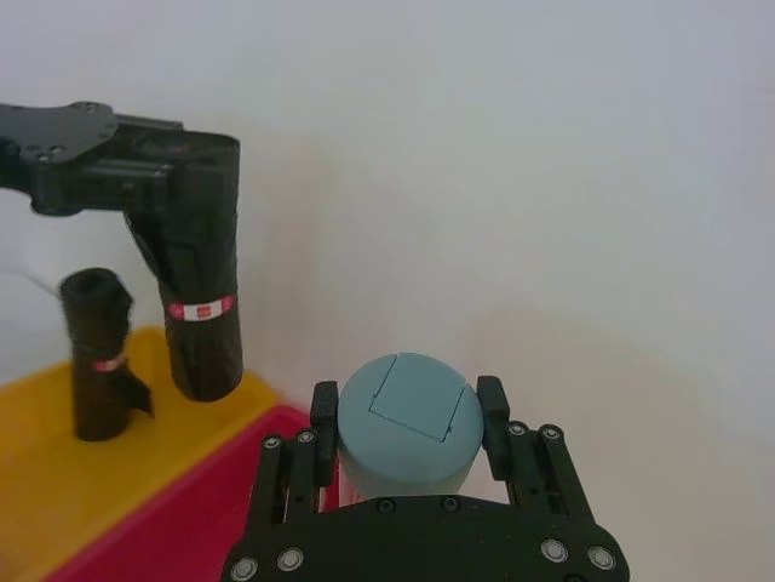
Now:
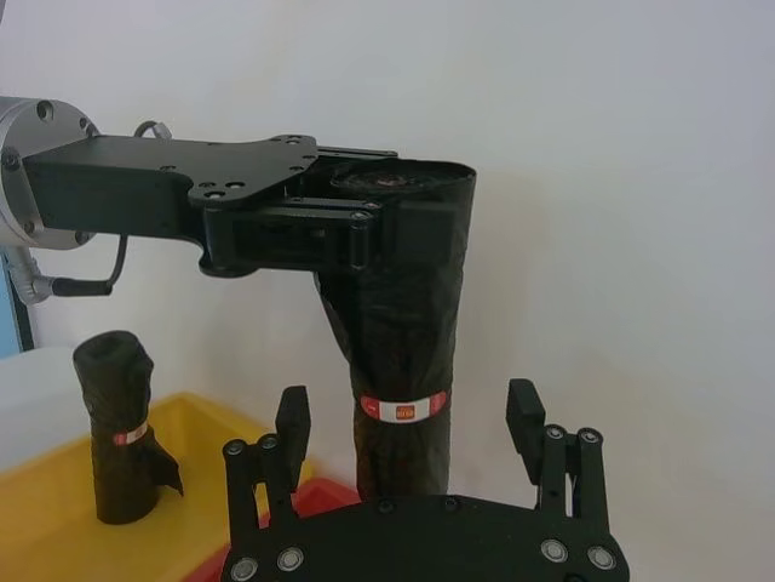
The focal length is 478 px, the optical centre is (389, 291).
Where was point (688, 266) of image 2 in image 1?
[593, 255]
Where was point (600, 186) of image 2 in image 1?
[535, 185]
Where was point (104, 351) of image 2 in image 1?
[87, 287]
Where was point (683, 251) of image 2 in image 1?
[590, 243]
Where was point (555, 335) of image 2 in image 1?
[490, 298]
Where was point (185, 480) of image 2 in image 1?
[156, 404]
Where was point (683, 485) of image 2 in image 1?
[572, 416]
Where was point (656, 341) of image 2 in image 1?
[565, 309]
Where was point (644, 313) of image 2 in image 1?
[558, 287]
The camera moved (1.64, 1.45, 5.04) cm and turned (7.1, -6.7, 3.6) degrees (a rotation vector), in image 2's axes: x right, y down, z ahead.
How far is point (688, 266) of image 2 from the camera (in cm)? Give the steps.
Same point in image 1: (593, 255)
Lens distortion: small
Without the rotation = (593, 255) rotated by (-7.1, 6.7, -3.6) degrees = (661, 299)
Shift in y = 299 - 266 = 33 px
Pixels from centre = 299 - 291 = 8 px
Depth = (focal length * move down - pixels from centre * move ahead) / shift = (478 * 1.45 - 8 * 5.04) / 33 = (693.1 - 40.32) / 33 = 652.78 / 33 = 19.8 cm
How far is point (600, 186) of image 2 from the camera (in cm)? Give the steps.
Same point in image 1: (535, 185)
Lens distortion: small
Without the rotation = (535, 185) rotated by (-7.1, 6.7, -3.6) degrees = (589, 232)
Shift in y = 232 - 186 = 46 px
Pixels from centre = 232 - 291 = -59 px
Depth = (focal length * move down - pixels from centre * move ahead) / shift = (478 * 1.45 - (-59) * 5.04) / 46 = (693.1 - (-297.36)) / 46 = 990.46 / 46 = 21.5 cm
